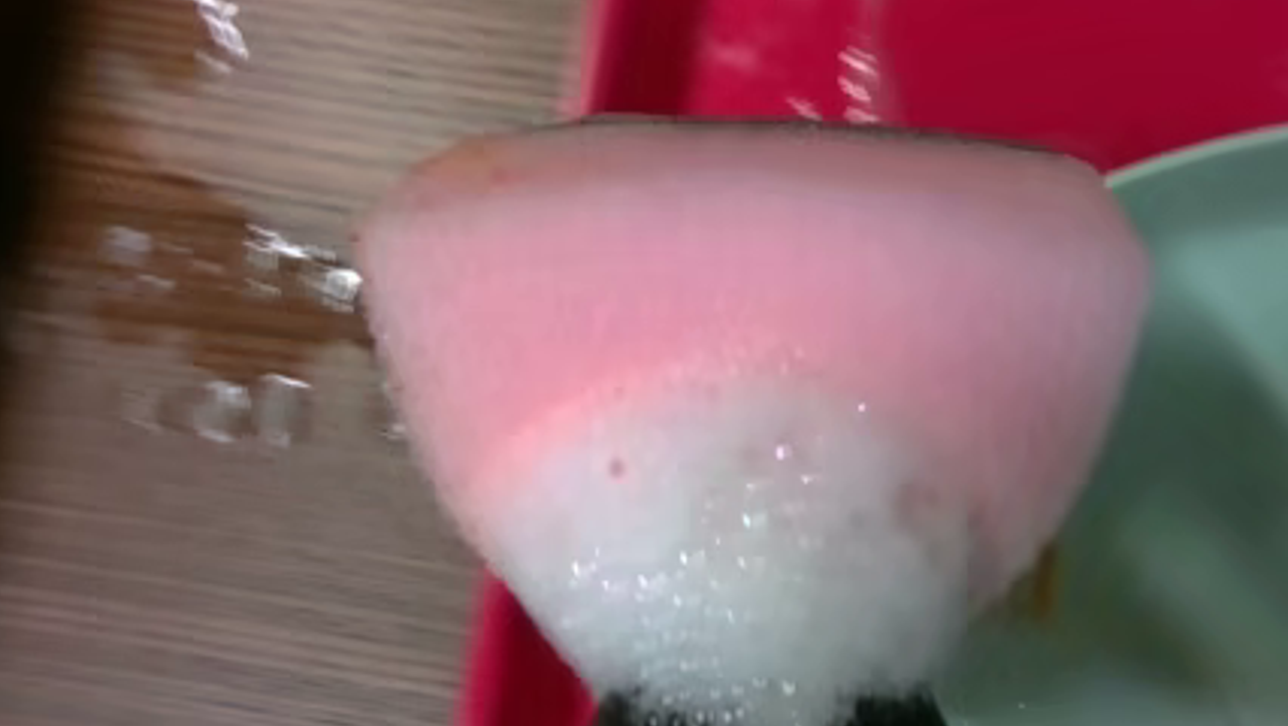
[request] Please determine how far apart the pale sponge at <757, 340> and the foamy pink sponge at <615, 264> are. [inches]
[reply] About 0.5 in.
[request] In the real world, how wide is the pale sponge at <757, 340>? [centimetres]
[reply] Something like 5.3 cm.
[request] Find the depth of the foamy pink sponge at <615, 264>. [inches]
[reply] Depth: 3.1 in.
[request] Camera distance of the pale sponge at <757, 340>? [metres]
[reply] About 0.077 m.
